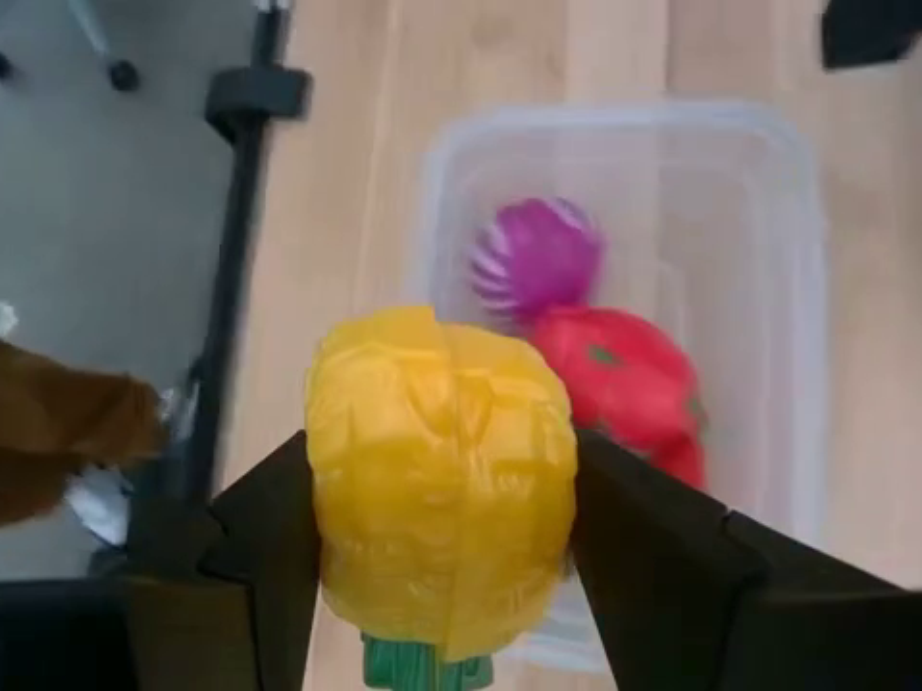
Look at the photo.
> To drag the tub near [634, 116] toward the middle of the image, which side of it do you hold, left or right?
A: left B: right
A
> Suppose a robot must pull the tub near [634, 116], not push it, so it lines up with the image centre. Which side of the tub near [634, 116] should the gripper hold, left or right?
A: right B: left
B
